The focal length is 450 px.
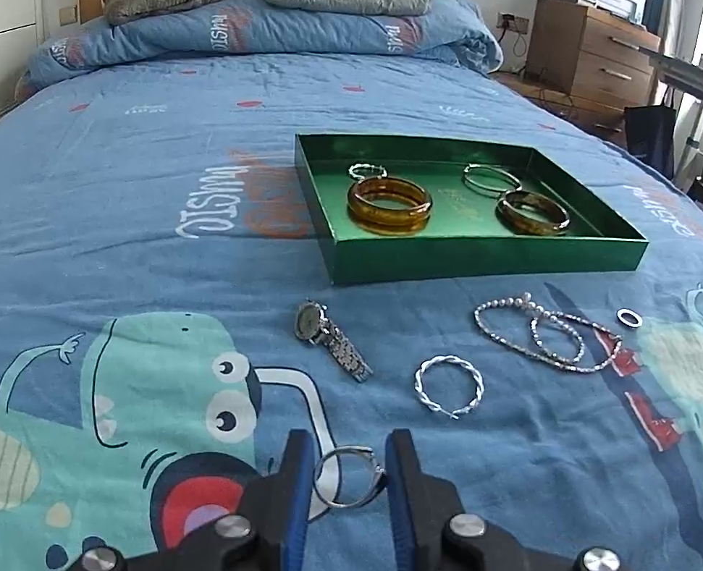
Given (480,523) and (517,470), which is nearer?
(480,523)

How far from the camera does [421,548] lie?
0.229 feet

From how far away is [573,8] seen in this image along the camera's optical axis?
147.3 cm

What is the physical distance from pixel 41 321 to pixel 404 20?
1400 millimetres

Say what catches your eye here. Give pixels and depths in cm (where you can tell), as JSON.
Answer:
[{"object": "green tray", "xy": [487, 260], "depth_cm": 31.8}, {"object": "watch", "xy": [331, 336], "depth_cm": 26.9}, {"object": "twisted silver bangle", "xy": [448, 383]}, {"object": "small ring", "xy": [628, 317]}, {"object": "thin silver ring", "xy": [349, 477]}]

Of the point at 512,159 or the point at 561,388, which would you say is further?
the point at 512,159

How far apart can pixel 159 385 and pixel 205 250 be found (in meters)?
0.126

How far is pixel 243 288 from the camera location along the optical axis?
29.8 centimetres

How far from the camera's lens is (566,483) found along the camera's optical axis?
0.647ft

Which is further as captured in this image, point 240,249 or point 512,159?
point 512,159

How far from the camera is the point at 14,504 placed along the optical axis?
0.525ft

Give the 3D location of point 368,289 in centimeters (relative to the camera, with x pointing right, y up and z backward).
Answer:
(1.1, -0.3, -30.5)

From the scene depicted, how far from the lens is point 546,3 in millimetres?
1639

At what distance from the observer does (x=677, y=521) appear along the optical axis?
6.88 inches

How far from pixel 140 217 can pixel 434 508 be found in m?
0.361

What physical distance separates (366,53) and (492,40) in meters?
0.452

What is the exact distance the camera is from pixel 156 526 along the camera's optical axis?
6.69 inches

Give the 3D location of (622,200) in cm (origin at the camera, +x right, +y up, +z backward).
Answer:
(36.5, 12.3, -51.5)
